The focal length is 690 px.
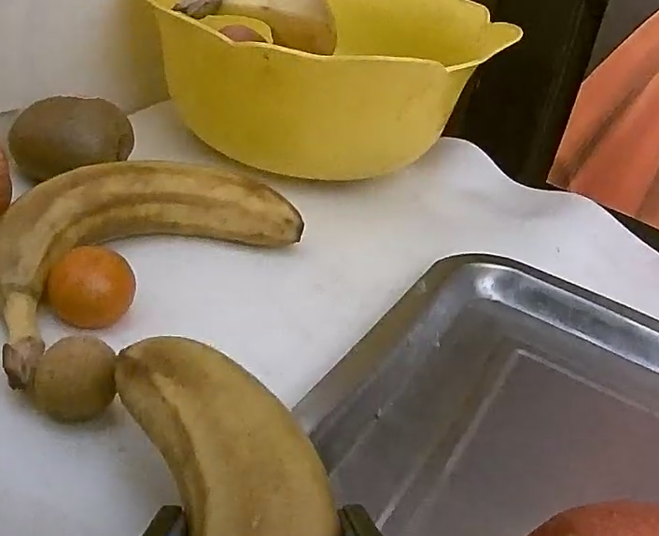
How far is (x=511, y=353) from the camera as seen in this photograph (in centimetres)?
30.2

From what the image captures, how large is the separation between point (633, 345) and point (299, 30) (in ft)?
0.733

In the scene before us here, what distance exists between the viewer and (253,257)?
1.063 ft

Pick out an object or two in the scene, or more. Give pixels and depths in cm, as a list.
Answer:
- yellow banana (245, 475): 12.9 cm
- steel tray (581, 419): 27.3 cm
- small brown round fruit (73, 379): 20.8 cm

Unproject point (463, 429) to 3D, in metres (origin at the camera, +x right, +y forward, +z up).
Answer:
(0.051, 0.256, -0.060)

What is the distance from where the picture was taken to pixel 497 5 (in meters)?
0.654

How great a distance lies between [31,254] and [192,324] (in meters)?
0.071

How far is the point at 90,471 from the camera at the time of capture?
20.3cm

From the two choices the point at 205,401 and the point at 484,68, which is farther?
the point at 484,68

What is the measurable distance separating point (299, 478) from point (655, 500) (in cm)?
17.9

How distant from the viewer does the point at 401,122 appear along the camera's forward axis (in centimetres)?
35.5

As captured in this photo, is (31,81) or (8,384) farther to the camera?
(31,81)

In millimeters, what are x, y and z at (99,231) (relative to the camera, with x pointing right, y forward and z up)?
(-100, 293, 17)

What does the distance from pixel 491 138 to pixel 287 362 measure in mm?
530

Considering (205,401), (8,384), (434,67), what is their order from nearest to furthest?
1. (205,401)
2. (8,384)
3. (434,67)

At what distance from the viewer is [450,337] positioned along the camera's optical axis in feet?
0.992

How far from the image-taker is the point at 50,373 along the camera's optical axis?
0.208m

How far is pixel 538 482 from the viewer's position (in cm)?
23.9
